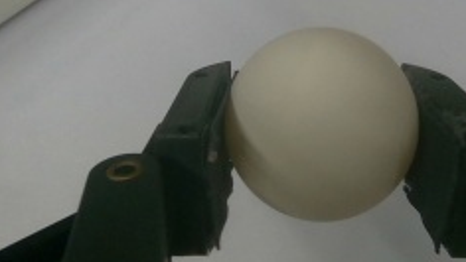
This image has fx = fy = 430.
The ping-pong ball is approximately 39mm in width.
